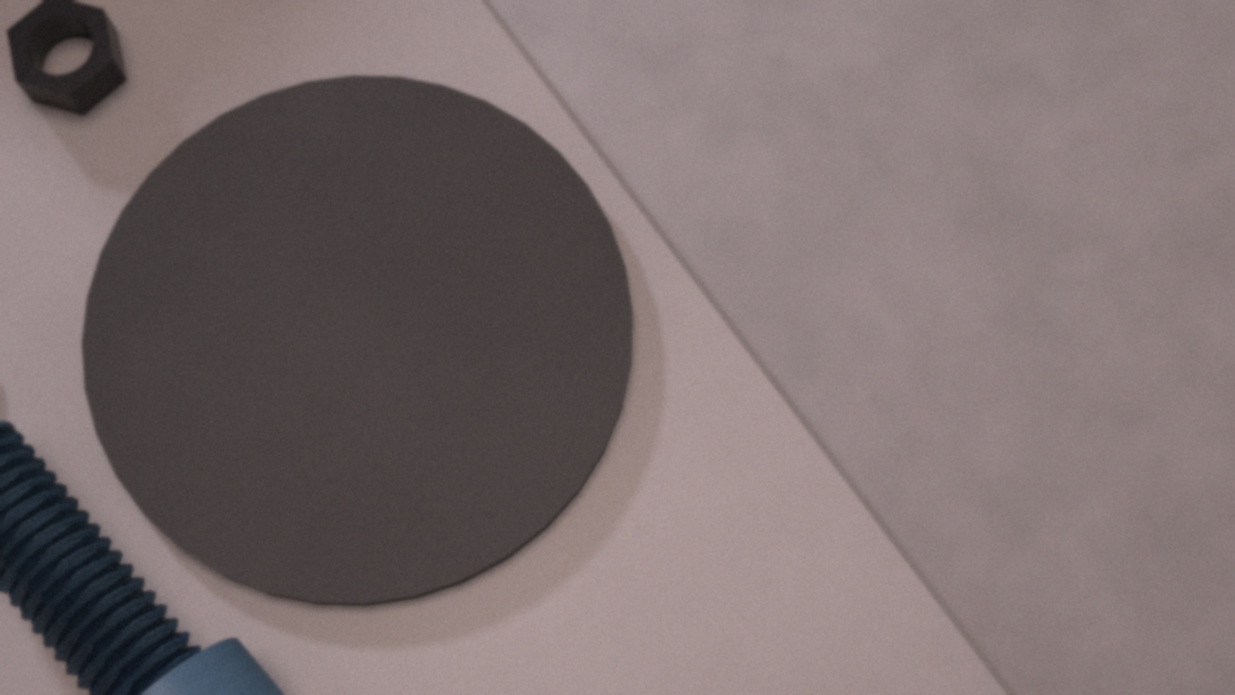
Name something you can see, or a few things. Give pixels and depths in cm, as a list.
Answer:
- nut [54, 31]: 32.7 cm

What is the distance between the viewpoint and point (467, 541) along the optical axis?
302 mm

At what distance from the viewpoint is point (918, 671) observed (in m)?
0.30

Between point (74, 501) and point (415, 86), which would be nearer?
point (74, 501)

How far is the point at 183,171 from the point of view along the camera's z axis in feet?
1.05

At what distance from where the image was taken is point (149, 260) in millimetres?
316

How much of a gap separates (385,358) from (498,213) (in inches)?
1.41

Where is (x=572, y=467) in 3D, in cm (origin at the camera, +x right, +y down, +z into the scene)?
(-0.8, 2.2, 30.6)

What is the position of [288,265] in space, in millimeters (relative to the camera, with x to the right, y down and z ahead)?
(-63, -16, 316)

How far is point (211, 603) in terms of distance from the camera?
11.89 inches

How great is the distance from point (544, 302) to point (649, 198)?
26.66 inches

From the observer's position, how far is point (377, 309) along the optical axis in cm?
31.3

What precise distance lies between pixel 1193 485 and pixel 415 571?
0.74 metres

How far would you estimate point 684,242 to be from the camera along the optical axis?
979 millimetres

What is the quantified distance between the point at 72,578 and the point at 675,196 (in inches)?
28.75

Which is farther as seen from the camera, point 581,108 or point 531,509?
point 581,108

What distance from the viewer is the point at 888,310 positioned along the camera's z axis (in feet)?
3.18

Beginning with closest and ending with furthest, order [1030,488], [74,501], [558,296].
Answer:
1. [74,501]
2. [558,296]
3. [1030,488]
